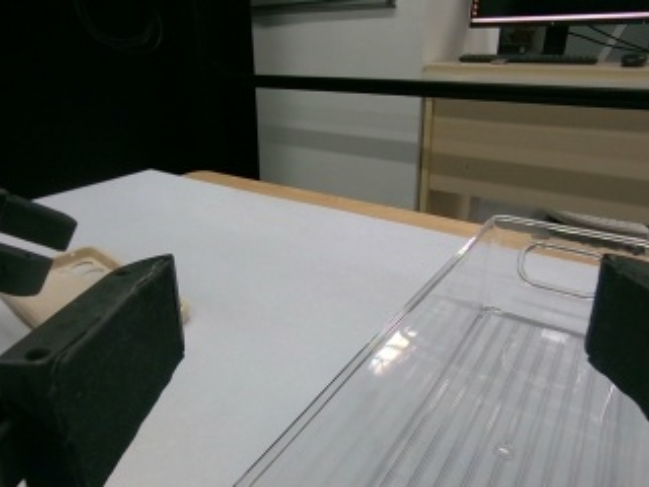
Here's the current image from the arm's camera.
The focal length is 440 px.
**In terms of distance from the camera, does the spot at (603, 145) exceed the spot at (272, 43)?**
no

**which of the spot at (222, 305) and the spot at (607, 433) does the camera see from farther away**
Measured from the camera, the farther of the spot at (222, 305) and the spot at (607, 433) is the spot at (222, 305).

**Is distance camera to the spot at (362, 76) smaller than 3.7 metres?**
yes

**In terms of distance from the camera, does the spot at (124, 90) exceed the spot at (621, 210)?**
yes

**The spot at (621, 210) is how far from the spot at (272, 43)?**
The distance from the spot at (272, 43) to the spot at (621, 210) is 1.33 metres.

